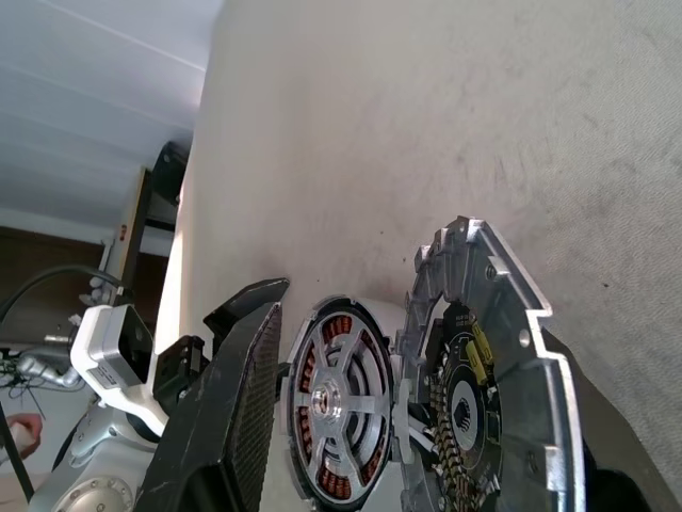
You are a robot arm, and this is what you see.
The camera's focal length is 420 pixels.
> Find which of the lid at pixel (484, 351) and the motor housing at pixel (336, 411) lies farther from the camera. Reply in plain English.
Between the lid at pixel (484, 351) and the motor housing at pixel (336, 411), the more distant from the lens is the motor housing.
> Less than 30 centimetres between the lens and the spot at pixel (578, 175)?
yes
> For this image, determine the depth of the spot at pixel (455, 191). Round it. Reply in plain English.
The image puts the spot at pixel (455, 191) at a depth of 19 centimetres.
